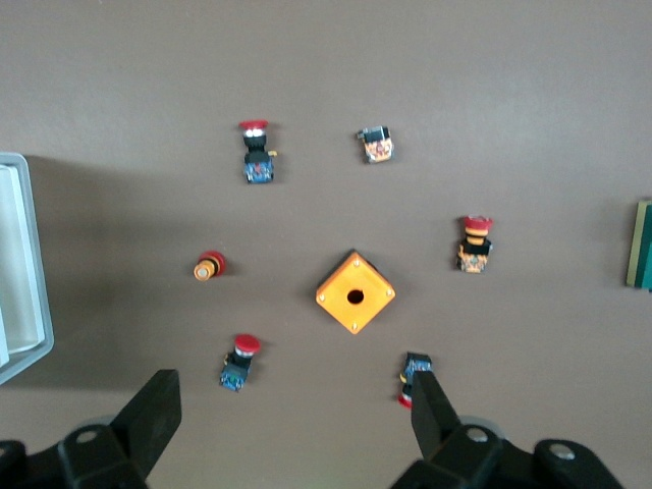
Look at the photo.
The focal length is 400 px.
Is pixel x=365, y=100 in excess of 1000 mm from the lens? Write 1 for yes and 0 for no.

0

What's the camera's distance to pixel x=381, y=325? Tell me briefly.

584 mm from the camera.

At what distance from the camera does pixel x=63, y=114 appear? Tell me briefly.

Approximately 517 mm.

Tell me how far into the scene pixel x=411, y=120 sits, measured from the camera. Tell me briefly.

Depth: 521 mm.

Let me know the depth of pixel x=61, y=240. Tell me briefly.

Roughly 554 mm from the viewpoint.

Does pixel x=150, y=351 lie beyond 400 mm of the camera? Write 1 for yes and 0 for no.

1

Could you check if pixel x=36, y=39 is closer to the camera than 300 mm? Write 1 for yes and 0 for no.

0

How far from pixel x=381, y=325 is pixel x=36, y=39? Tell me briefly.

Roughly 593 mm.

